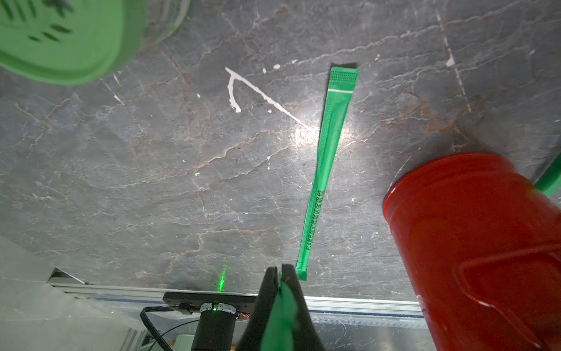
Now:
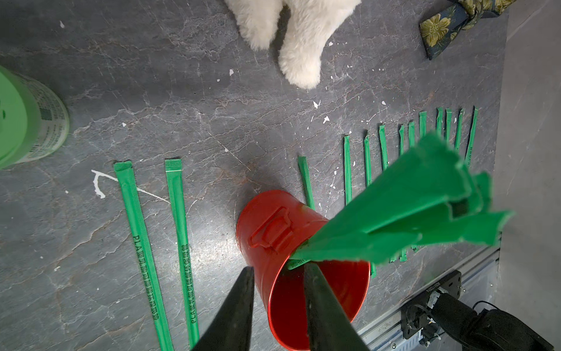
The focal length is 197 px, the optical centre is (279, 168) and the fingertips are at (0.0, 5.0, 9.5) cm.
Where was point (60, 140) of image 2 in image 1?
[182, 8]
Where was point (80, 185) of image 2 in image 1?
[212, 90]
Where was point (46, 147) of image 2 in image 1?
[166, 23]
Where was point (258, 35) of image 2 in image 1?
out of view
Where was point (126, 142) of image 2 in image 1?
[276, 20]
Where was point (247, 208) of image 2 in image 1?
[424, 172]
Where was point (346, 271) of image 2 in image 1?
out of view
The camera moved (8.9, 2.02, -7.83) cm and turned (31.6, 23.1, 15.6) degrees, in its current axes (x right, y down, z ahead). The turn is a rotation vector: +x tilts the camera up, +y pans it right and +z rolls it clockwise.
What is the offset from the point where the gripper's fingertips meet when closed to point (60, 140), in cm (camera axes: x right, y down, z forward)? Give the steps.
Same point in image 1: (182, 8)
Lens distortion: small, but non-square pixels can throw off triangulation
Depth by eye: about 15.5 cm
Right of the camera: about -17.4 cm
Down from the camera: about -2.0 cm
From the fingertips = (right, down, depth) - fingertips = (-17.4, -2.0, 15.5) - (0.0, 5.0, 9.5) = (-17.4, -7.0, 6.0) cm
Between the fingers? no
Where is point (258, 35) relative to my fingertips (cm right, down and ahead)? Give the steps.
Same point in image 1: out of view, so can't triangulate
Depth by eye: about 19.8 cm
Right of the camera: about -2.2 cm
Down from the camera: about -12.5 cm
From the fingertips = (right, down, depth) - fingertips = (-2.2, -12.5, 19.8) - (0.0, 5.0, 9.5) = (-2.2, -17.5, 10.3) cm
Between the fingers? no
